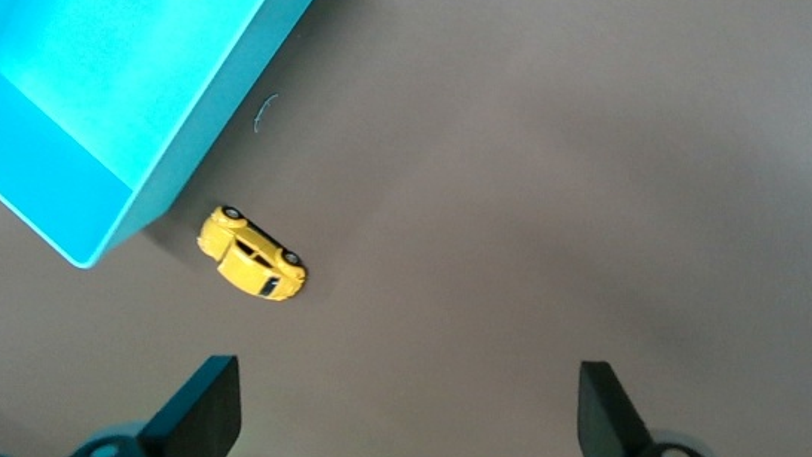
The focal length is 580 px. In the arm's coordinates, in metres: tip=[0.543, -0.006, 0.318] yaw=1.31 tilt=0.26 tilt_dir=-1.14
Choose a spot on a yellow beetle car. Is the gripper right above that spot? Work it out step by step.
Yellow beetle car: at (255, 264)
Spot straight below the gripper: (512, 152)
Error right in the picture ≈ -0.225 m
Error up in the picture ≈ -0.102 m
Picture right, in the arm's axes = (cos(yaw), sin(yaw)) = (cos(1.31), sin(1.31)) = (0.258, 0.966)
Picture up, in the arm's axes = (-sin(yaw), cos(yaw)) = (-0.966, 0.258)
Move = error right × picture right + error up × picture up = -0.225 × (0.258, 0.966) + (-0.102) × (-0.966, 0.258) = (0.040, -0.244) m
Target = tip + move = (0.543, -0.006) + (0.040, -0.244) = (0.583, -0.250) m
Distance to move = √(0.040² + (-0.244)²) = 0.247 m
Lined up (within 0.02 m)? 0.247 ≥ 0.02, so no
